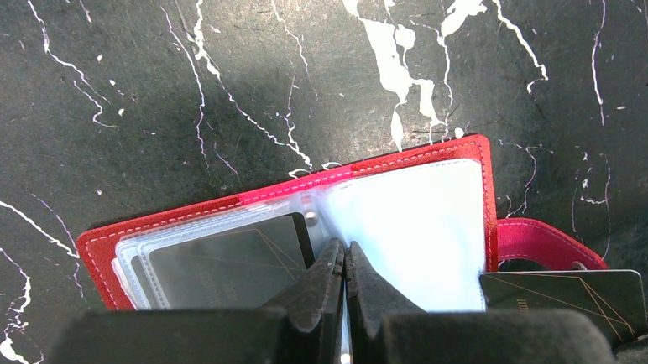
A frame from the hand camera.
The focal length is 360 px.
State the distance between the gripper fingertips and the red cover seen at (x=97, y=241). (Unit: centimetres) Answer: The Euclidean distance from the gripper fingertips to the red cover seen at (x=97, y=241) is 9.1 cm.
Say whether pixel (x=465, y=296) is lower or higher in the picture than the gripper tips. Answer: Pixel (x=465, y=296) is lower in the picture.
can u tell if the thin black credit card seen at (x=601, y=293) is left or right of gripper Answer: The thin black credit card seen at (x=601, y=293) is positioned to the gripper's right.
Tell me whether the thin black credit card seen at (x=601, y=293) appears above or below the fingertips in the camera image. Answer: In the camera image, the thin black credit card seen at (x=601, y=293) is below the fingertips.
